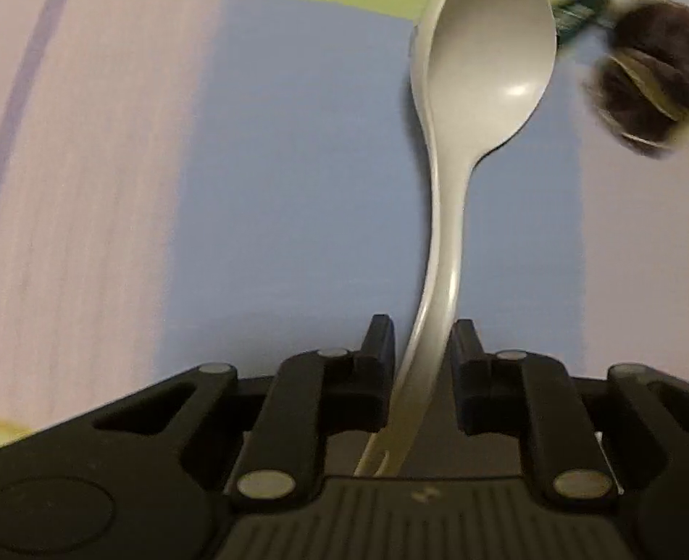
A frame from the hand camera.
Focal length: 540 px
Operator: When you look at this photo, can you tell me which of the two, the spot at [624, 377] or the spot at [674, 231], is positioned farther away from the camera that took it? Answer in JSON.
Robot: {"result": "spot at [674, 231]"}
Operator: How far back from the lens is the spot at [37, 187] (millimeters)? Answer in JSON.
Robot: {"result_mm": 168}
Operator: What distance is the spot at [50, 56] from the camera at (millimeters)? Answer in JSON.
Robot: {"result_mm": 174}
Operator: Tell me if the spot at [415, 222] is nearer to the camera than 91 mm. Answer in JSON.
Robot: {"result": false}
